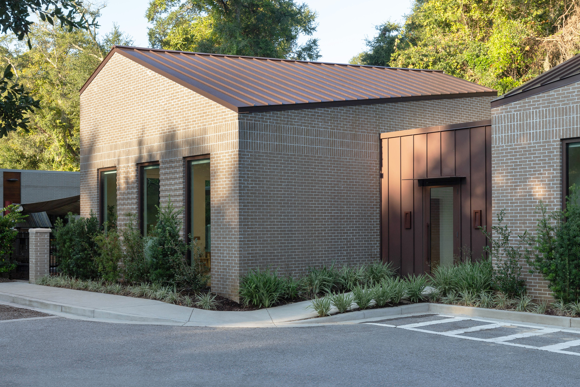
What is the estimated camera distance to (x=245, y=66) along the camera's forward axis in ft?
60.9

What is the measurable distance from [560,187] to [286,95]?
6678mm

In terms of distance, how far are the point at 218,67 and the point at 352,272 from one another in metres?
6.98

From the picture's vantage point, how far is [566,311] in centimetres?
1119

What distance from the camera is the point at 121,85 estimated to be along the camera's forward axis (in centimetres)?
1818

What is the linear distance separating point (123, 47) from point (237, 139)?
6.60m

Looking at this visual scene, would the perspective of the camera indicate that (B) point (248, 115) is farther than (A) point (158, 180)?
No

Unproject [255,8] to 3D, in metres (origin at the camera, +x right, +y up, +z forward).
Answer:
(-2.18, 11.74, 40.84)

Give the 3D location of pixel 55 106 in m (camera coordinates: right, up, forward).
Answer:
(-17.27, 6.45, 47.88)

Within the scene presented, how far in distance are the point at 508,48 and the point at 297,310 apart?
1900 cm

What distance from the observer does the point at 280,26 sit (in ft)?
134

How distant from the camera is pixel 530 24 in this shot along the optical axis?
28136 mm

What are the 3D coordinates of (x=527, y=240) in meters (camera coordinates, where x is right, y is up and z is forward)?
(4.62, -0.91, 12.43)

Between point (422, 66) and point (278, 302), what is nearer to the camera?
point (278, 302)

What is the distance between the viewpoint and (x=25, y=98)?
8476 millimetres

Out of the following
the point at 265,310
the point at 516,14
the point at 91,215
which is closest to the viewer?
the point at 265,310

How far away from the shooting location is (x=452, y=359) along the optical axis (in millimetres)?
8282

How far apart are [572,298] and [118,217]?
1179 cm

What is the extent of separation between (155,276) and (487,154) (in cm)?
789

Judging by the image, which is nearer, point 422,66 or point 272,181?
point 272,181

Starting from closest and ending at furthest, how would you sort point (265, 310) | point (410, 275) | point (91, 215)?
point (265, 310), point (410, 275), point (91, 215)

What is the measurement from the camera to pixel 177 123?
1589cm

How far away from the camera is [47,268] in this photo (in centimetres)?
1880
